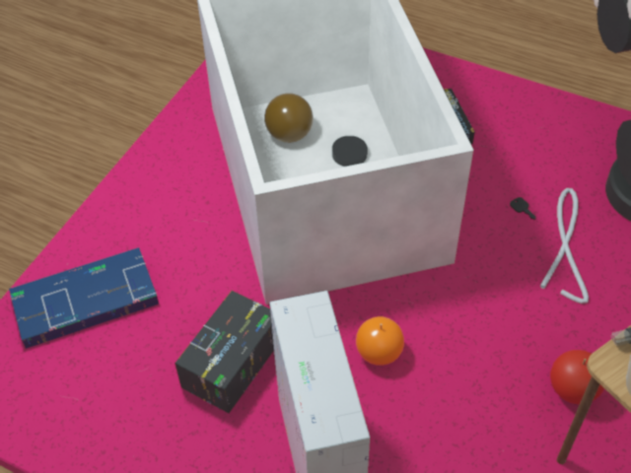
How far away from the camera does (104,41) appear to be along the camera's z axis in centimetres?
280.5

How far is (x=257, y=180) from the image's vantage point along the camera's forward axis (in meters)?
1.071

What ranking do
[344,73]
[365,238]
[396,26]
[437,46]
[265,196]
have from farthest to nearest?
1. [437,46]
2. [344,73]
3. [396,26]
4. [365,238]
5. [265,196]

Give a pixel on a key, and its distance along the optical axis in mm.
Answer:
(522, 207), 1322 mm

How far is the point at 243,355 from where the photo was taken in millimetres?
1113

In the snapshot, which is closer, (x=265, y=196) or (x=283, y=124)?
(x=265, y=196)

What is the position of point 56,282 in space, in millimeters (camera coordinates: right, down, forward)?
(-339, 60, 1232)

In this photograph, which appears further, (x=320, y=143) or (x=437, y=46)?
(x=437, y=46)

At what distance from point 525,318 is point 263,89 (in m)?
0.532

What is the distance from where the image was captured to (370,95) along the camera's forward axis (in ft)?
4.823

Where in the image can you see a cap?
(349, 151)

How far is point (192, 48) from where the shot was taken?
2.779 metres

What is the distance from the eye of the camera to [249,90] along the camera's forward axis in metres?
1.432

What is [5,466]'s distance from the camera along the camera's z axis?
1117 millimetres

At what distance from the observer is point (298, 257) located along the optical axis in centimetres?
117.0

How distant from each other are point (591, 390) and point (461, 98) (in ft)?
2.091

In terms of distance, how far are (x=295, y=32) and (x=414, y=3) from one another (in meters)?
1.618

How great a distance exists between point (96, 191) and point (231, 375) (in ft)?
1.344

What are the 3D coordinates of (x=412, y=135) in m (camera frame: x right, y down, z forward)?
(0.133, -0.138, 1.290)
